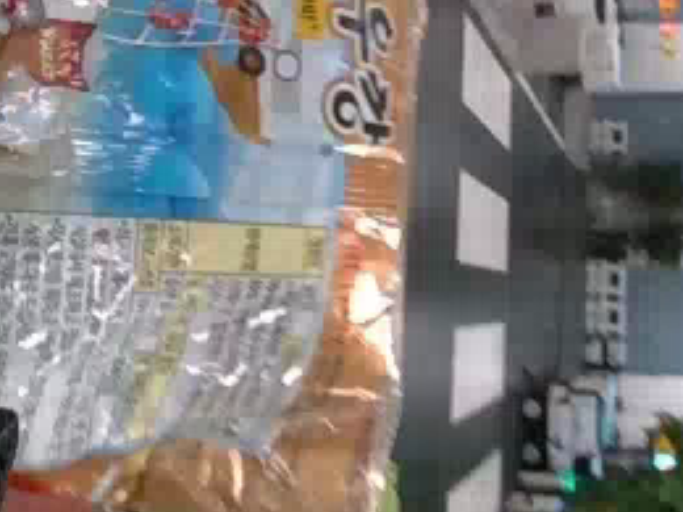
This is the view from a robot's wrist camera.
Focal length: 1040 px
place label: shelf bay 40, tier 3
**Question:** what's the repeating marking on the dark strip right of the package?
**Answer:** white rectangular blocks

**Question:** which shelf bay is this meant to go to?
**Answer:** bay 40

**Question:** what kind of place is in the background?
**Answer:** It looks like a street or road scene with buildings, turned on its side.

**Question:** How much is the distance from the spot @ (132,326) to pixel (437,452)?
**Answer:** About 5211 millimeters

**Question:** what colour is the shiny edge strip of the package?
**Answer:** It's a shiny orange-brown.

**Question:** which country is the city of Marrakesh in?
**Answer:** Morocco

